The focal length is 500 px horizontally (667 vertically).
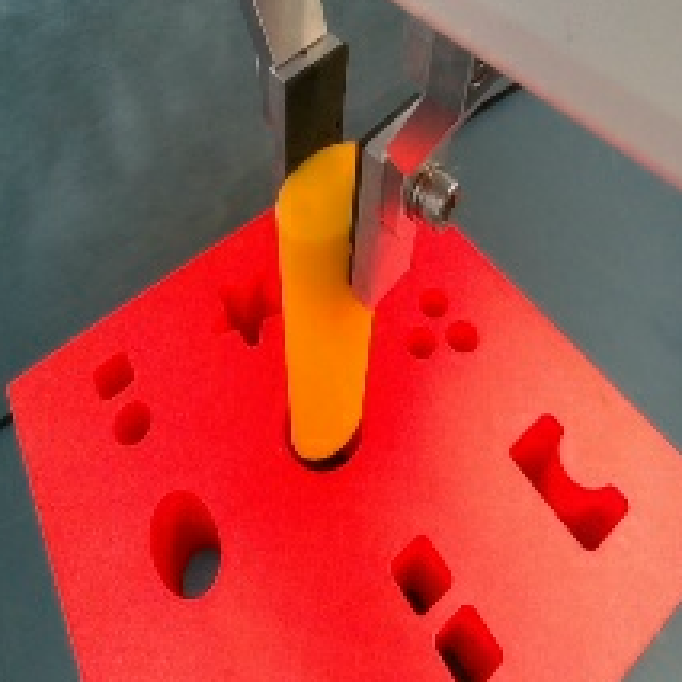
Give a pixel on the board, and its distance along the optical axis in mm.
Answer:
(292, 571), 194 mm

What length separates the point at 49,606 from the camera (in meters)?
0.236

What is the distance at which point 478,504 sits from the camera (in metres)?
0.205

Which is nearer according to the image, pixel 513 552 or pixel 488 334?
pixel 513 552

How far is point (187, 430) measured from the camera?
22.3cm

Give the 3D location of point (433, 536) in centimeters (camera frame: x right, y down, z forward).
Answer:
(3.6, 5.8, 19.9)

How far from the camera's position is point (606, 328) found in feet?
1.015

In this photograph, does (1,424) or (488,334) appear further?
(1,424)

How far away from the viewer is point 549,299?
321 millimetres

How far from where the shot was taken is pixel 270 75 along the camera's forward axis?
0.124m

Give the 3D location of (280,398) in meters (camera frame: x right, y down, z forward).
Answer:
(-0.028, 0.020, 0.230)

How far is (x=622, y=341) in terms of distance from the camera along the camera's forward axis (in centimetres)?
30.5

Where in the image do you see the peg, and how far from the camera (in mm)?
(324, 315), 149 mm

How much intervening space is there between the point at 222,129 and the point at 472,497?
23.1 centimetres

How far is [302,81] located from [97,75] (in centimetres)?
22.2

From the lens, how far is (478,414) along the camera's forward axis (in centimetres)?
22.5

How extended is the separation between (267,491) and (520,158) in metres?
0.285

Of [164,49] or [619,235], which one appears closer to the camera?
[164,49]

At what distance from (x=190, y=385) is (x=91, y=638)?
8.9cm
